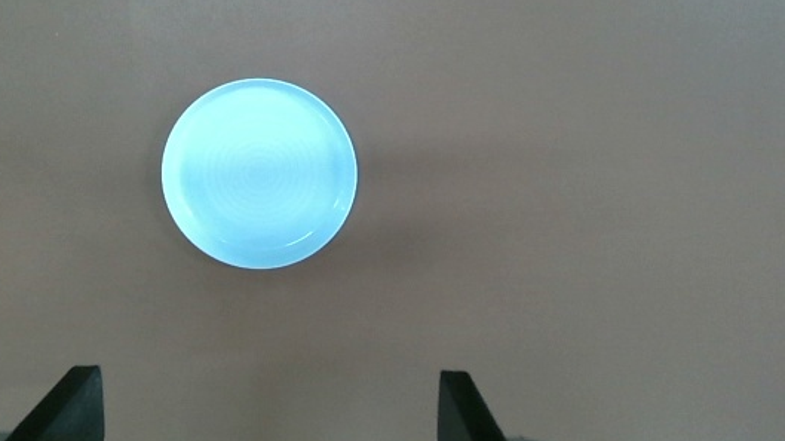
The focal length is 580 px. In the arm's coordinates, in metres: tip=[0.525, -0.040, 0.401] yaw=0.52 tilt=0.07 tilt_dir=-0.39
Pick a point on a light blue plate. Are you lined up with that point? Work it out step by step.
Light blue plate: pixel (258, 161)
Going straight down, the gripper lands at: (279, 165)
Offset right in the picture ≈ -0.020 m
Offset up in the picture ≈ 0.003 m
Picture right, in the arm's axes = (cos(yaw), sin(yaw)) = (cos(0.52), sin(0.52)) = (0.868, 0.497)
Picture up, in the arm's axes = (-sin(yaw), cos(yaw)) = (-0.497, 0.868)
Move = offset right × picture right + offset up × picture up = -0.020 × (0.868, 0.497) + 0.003 × (-0.497, 0.868) = (-0.019, -0.007) m
New position = tip + move = (0.525, -0.040) + (-0.019, -0.007) = (0.506, -0.047) m
Distance to move = √((-0.019)² + (-0.007)²) = 0.02025 m
Lined up (within 0.02 m)? 0.02025 ≥ 0.02, so no
